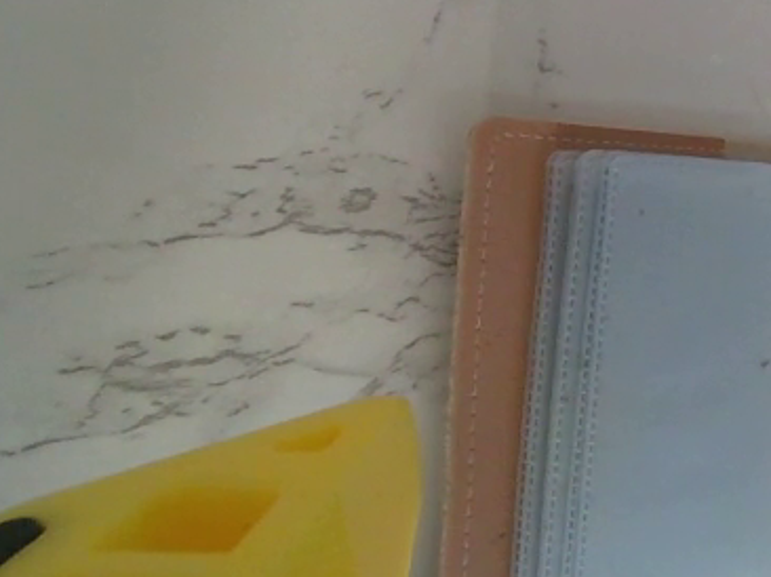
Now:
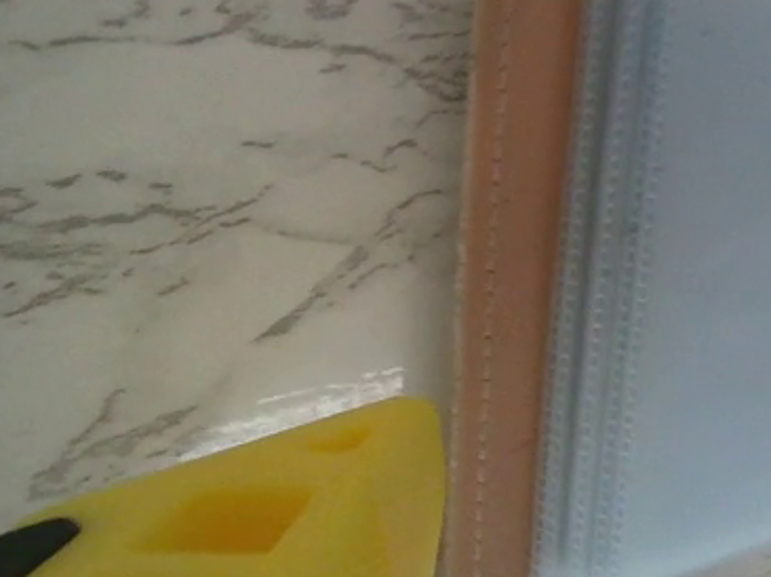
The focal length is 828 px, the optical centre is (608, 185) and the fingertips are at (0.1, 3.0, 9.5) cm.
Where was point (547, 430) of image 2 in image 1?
[519, 525]
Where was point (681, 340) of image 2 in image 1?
[629, 453]
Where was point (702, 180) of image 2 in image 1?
[643, 325]
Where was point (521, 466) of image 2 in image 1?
[498, 555]
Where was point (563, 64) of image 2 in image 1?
[530, 239]
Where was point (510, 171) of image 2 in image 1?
[490, 320]
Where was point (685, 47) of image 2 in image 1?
[625, 224]
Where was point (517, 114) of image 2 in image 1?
[494, 278]
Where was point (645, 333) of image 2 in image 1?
[598, 448]
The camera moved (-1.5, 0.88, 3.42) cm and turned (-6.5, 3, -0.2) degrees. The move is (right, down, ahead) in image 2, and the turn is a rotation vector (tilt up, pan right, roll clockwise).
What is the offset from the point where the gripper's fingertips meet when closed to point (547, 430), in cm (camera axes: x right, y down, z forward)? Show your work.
In image 1: (519, 525)
Lens distortion: small
Corrected for the turn = (519, 525) rotated by (6.5, -3, 0.2) degrees = (478, 421)
Parallax in x = 478 − 547 = -69 px
Pixels from centre = 478 − 608 = -130 px
Depth = (focal length × move right − pixels from centre × move ahead) / parallax = (828 × (-1.5) − (-130) × 3.42) / (-69) = (-1242 − (-444.6)) / (-69) = -797.4 / (-69) = 11.6 cm
Right of the camera = (x − centre x) × depth / focal length = (547 − 608) × 11.6 / 828 = -0.9 cm
Down from the camera = (y − centre y) × depth / focal length = (430 − 185) × 11.6 / 828 = 3.4 cm
Offset = (right, down, depth) − fingertips = (-0.9, 3.4, 11.6) − (0.1, 3.0, 9.5) = (-1.0, 0.4, 2.1) cm
Is that point where the fingertips would close? maybe
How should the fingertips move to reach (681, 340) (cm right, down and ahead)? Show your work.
In image 1: (629, 453)
Lens distortion: small
Corrected for the turn = (629, 453) rotated by (6.5, -3, 0.2) degrees = (585, 352)
Parallax in x = 585 − 681 = -96 px
Pixels from centre = 585 − 608 = -23 px
Depth = (focal length × move right − pixels from centre × move ahead) / parallax = (828 × (-1.5) − (-23) × 3.42) / (-96) = (-1242 − (-78.66)) / (-96) = -1163.34 / (-96) = 12.1 cm
Right of the camera = (x − centre x) × depth / focal length = (681 − 608) × 12.1 / 828 = 1.1 cm
Down from the camera = (y − centre y) × depth / focal length = (340 − 185) × 12.1 / 828 = 2.3 cm
Offset = (right, down, depth) − fingertips = (1.1, 2.3, 12.1) − (0.1, 3.0, 9.5) = (1.0, -0.7, 2.6) cm
Is that point where the fingertips would close? no
